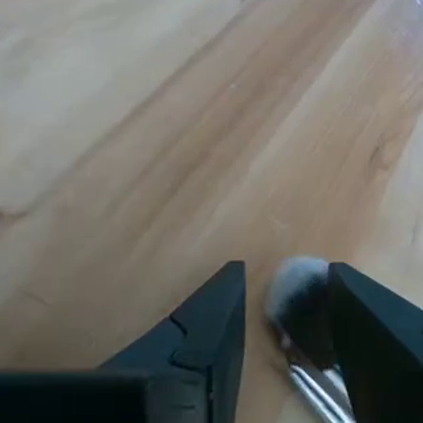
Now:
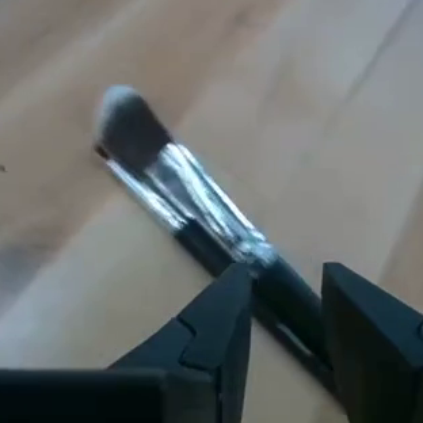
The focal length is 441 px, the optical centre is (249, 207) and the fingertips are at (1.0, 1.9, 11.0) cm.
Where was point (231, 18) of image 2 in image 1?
[368, 156]
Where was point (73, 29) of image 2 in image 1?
[224, 162]
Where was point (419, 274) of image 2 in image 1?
out of view
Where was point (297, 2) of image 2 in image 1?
[417, 136]
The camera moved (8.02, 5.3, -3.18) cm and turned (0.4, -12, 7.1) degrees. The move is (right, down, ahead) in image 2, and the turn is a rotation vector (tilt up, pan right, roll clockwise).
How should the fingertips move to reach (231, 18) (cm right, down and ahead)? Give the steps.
Same point in image 1: (368, 156)
Lens distortion: small
Without the rotation = (368, 156) rotated by (-0.4, 12, -7.1) degrees = (466, 134)
Shift in x = 466 − 231 = 235 px
Pixels from centre = 466 − 249 = 217 px
Depth = (focal length × move right − pixels from centre × move ahead) / shift = (441 × 8.02 − 217 × (-3.18)) / 235 = (3536.82 − (-690.06)) / 235 = 4226.88 / 235 = 18.0 cm
Right of the camera = (x − centre x) × depth / focal length = (231 − 249) × 18.0 / 441 = -0.7 cm
Down from the camera = (y − centre y) × depth / focal length = (18 − 207) × 18.0 / 441 = -7.7 cm
From the fingertips = (right, down, depth) − fingertips = (-0.7, -7.7, 18.0) − (1.0, 1.9, 11.0) = (-1.7, -9.6, 7.0) cm
Between the fingers? no
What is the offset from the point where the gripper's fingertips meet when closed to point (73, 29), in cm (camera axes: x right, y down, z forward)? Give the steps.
Same point in image 1: (224, 162)
Lens distortion: small
Without the rotation = (224, 162) rotated by (-0.4, 12, -7.1) degrees = (311, 162)
Shift in x = 311 − 73 = 238 px
Pixels from centre = 311 − 249 = 62 px
Depth = (focal length × move right − pixels from centre × move ahead) / shift = (441 × 8.02 − 62 × (-3.18)) / 238 = (3536.82 − (-197.16)) / 238 = 3733.98 / 238 = 15.7 cm
Right of the camera = (x − centre x) × depth / focal length = (73 − 249) × 15.7 / 441 = -6.3 cm
Down from the camera = (y − centre y) × depth / focal length = (29 − 207) × 15.7 / 441 = -6.3 cm
From the fingertips = (right, down, depth) − fingertips = (-6.3, -6.3, 15.7) − (1.0, 1.9, 11.0) = (-7.3, -8.2, 4.7) cm
Between the fingers? no
